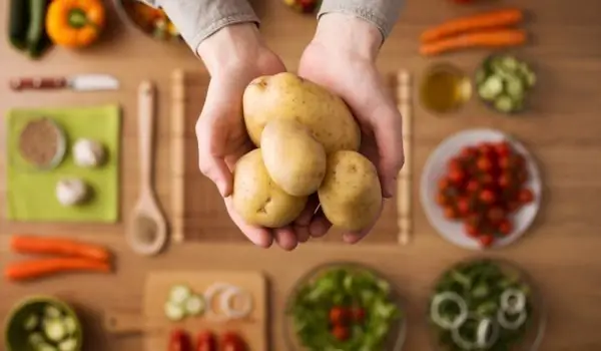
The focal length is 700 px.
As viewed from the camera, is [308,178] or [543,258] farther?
[543,258]

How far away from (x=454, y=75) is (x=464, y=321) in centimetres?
51

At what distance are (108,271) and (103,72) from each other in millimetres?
440

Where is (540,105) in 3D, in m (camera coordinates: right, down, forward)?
(0.50, -0.15, 1.46)

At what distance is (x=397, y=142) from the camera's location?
0.79 metres

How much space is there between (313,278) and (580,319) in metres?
0.57

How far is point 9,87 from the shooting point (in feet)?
5.14

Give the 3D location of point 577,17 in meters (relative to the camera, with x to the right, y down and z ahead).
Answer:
(0.58, -0.33, 1.45)

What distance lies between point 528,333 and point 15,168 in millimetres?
1182

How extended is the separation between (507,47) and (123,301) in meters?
1.00

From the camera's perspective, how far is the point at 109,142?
154cm

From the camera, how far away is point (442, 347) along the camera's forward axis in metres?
1.46

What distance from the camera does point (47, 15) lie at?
4.95 ft

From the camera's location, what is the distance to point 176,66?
1.51 m

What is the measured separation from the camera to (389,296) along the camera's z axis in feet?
4.82

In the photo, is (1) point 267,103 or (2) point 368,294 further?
(2) point 368,294

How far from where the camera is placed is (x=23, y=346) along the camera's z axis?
1.56 meters

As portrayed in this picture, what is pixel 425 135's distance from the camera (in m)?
1.47

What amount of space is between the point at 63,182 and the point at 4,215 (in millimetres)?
180

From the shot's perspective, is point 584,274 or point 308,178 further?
point 584,274

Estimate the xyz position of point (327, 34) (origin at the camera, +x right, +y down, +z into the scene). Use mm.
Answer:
(33, -173, 854)
